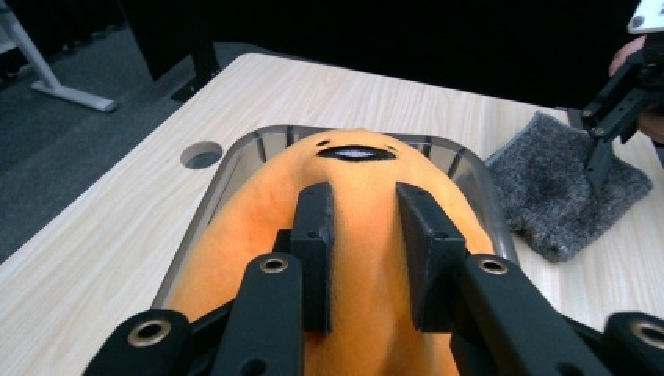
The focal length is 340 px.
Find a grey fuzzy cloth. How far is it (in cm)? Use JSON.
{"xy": [556, 213], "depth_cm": 30.6}
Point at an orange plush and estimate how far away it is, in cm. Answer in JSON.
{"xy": [415, 356], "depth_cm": 8.2}
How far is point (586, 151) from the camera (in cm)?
35.5
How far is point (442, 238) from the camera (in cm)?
7.4
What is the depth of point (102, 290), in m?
0.288
